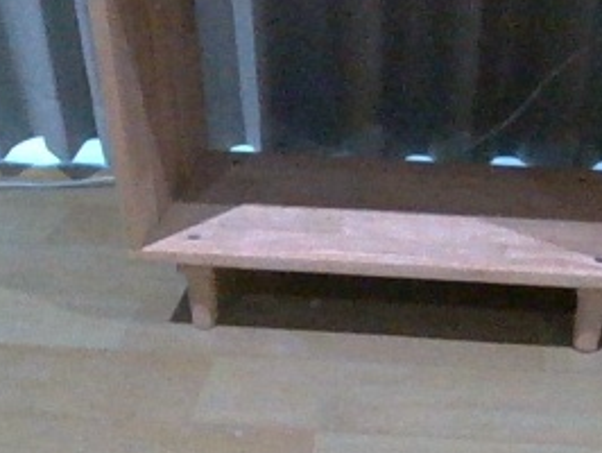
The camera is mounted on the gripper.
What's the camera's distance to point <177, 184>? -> 1.174 meters
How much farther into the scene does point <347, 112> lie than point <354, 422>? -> 0.350 meters
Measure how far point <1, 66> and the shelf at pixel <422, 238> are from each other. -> 0.737 meters
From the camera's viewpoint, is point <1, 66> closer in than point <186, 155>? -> no
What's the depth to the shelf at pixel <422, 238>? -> 1.074 meters
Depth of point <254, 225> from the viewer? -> 1.114 meters
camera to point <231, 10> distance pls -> 1.249 meters
